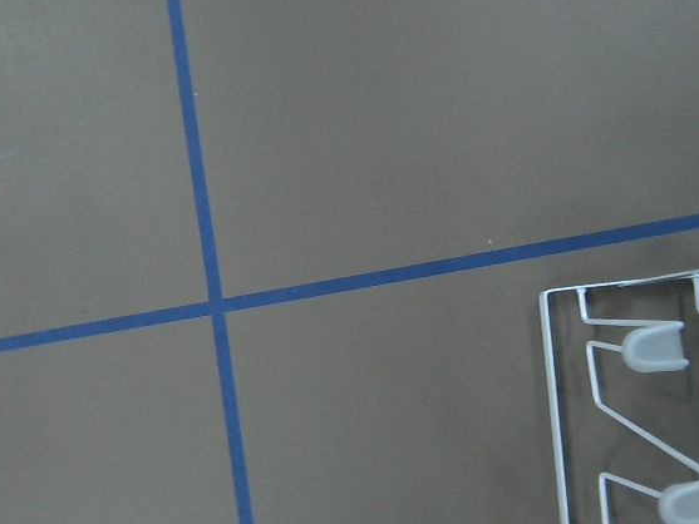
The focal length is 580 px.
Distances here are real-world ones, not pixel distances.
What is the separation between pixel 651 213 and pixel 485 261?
12.6 cm

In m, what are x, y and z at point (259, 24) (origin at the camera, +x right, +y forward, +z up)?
(-0.068, 0.449, 0.180)

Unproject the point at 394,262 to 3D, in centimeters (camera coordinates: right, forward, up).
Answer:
(3.3, 42.4, -0.1)

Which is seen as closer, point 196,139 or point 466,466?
point 466,466

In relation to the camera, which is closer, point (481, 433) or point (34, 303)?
point (481, 433)

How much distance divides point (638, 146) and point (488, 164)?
4.34 inches

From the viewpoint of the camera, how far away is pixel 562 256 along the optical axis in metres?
0.42

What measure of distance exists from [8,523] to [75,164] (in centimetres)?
26.6

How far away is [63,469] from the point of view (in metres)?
0.42

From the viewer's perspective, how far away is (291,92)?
44.2 centimetres

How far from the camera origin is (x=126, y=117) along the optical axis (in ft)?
1.47

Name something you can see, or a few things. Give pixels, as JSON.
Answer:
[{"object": "holder prong", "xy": [651, 346]}]

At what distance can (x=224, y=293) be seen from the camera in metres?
0.43

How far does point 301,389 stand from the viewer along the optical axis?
1.373ft

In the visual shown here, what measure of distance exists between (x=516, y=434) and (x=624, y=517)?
93 millimetres

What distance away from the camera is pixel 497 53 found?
43.6 centimetres

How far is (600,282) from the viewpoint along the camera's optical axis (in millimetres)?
412
